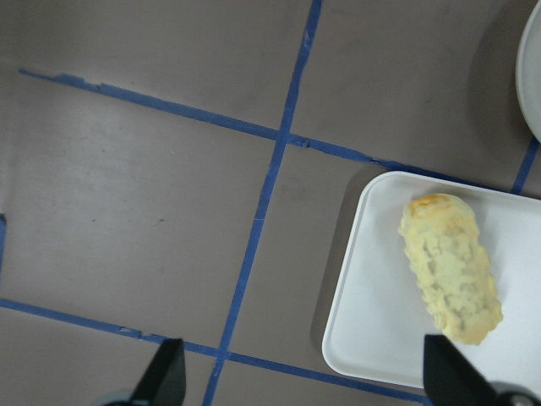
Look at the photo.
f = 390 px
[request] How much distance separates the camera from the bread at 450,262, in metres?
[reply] roughly 0.355 metres
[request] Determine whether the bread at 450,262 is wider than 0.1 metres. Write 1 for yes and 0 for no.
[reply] 0
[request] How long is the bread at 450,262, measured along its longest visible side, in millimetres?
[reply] roughly 147 millimetres
